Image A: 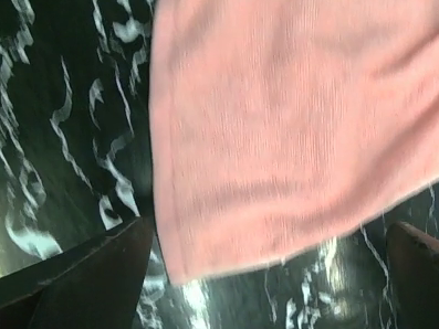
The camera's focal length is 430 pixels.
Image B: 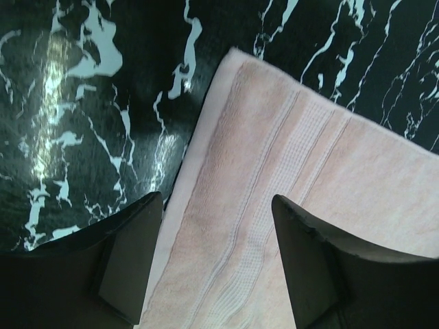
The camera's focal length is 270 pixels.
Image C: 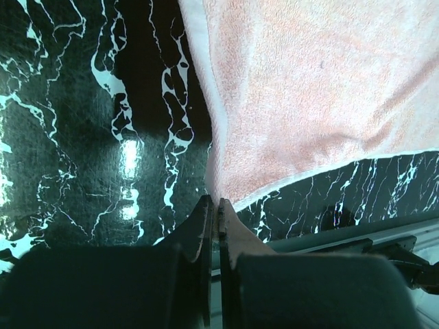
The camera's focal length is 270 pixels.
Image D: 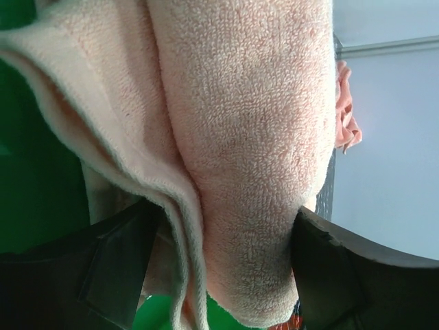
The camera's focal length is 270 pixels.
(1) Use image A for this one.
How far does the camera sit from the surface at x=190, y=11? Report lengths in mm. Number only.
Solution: 308
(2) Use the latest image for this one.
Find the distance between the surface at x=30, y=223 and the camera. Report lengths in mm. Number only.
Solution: 108
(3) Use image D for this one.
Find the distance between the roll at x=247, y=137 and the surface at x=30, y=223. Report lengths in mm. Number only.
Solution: 94
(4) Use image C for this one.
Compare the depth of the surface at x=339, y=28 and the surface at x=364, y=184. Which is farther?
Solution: surface at x=364, y=184
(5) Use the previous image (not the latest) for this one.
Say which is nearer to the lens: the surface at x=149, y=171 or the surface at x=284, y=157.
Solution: surface at x=149, y=171
